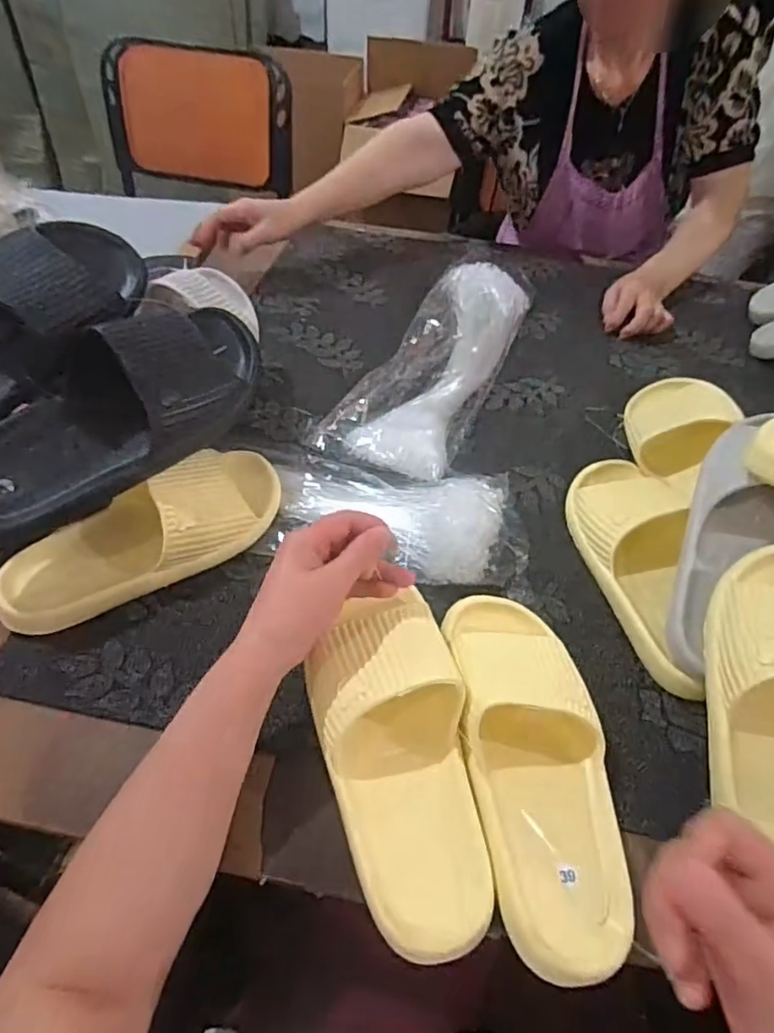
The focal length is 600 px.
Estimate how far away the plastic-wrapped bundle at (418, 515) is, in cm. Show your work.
Opposite edges: (279, 508), (526, 542)
True span across the view ≈ 23.7 cm
Span in the image = √((526 - 279)² + (542 - 508)²) = 249 px
Depth = focal length · true span / span in the image = 600 · 23.7 / 249 = 57.1 cm
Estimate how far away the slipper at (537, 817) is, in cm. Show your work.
Opposite edges: (505, 598), (574, 988)
True span across the view ≈ 27.7 cm
Span in the image = √((574 - 505)² + (988 - 598)²) = 396 px
Depth = focal length · true span / span in the image = 600 · 27.7 / 396 = 42.0 cm
